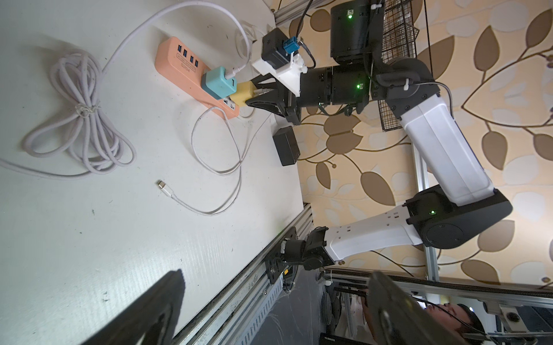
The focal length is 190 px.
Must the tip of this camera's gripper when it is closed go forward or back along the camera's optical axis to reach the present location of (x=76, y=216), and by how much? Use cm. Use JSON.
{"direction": "forward", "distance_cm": 9.9}

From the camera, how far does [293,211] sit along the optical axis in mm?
669

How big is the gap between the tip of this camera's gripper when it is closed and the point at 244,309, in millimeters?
368

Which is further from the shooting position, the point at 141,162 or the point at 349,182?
the point at 349,182

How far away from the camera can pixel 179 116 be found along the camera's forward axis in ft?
1.02

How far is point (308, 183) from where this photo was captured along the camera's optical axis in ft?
2.73

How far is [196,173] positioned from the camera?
0.33 m

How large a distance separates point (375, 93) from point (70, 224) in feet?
1.35

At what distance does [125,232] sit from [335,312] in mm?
995

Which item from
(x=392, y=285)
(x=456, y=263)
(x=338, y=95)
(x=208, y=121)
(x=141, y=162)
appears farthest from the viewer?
(x=456, y=263)

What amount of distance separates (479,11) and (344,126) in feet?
1.45

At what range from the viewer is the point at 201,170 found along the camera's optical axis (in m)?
0.34

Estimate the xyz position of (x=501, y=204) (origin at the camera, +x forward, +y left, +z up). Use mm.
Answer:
(288, -339, -46)

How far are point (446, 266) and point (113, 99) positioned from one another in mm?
963

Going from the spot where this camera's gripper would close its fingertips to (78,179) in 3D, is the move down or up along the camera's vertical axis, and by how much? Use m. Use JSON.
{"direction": "up", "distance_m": 0.043}

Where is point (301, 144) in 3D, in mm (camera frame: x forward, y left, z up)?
(824, -112, 111)

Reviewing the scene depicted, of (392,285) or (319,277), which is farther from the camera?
(319,277)

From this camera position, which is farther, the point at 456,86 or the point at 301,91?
the point at 456,86

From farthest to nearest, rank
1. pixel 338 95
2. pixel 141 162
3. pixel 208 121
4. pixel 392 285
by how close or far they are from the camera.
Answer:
pixel 208 121, pixel 338 95, pixel 141 162, pixel 392 285

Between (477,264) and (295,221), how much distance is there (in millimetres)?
589

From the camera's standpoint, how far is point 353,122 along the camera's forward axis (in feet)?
2.38

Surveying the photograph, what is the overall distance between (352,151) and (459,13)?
0.46 m

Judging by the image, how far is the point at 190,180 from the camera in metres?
0.32

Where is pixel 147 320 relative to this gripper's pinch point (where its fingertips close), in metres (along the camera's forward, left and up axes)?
(-0.025, 0.047, 0.000)

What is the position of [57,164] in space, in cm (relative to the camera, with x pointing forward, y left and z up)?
(18.7, 21.2, 0.7)

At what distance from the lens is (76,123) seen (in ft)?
0.63

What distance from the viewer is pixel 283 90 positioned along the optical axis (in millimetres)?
338
